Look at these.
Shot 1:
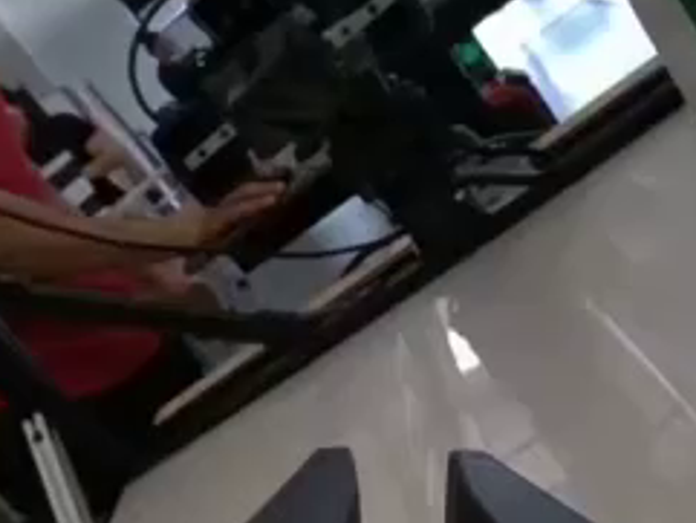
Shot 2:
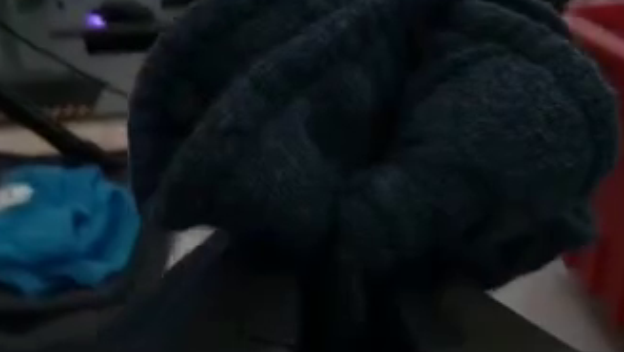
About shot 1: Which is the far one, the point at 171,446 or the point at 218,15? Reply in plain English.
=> When the point at 171,446 and the point at 218,15 are compared by camera distance, the farther is the point at 171,446.
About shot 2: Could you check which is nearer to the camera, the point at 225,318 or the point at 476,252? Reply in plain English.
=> Depth-wise, of the point at 225,318 and the point at 476,252, the nearer is the point at 225,318.
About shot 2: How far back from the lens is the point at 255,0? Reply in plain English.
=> Along the camera's viewing axis, the point at 255,0 is 98 mm out.
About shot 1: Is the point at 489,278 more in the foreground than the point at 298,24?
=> no
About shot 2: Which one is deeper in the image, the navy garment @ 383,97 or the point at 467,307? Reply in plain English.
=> Looking at the point at 467,307 and the navy garment @ 383,97, the one further back is the navy garment @ 383,97.
